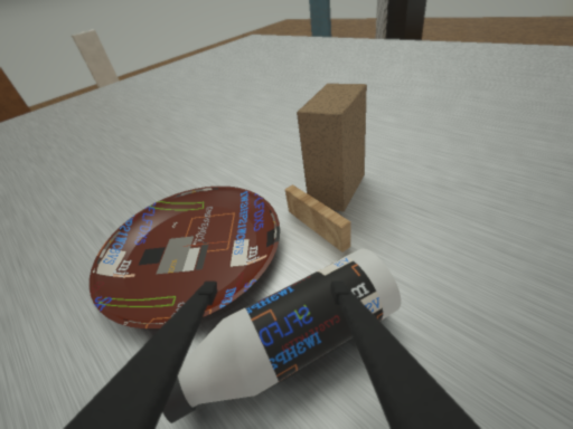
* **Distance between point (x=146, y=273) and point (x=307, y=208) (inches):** 6
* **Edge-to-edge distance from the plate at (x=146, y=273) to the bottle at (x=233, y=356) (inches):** 1
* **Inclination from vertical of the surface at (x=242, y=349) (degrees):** 66
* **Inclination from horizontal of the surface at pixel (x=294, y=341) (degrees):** 49
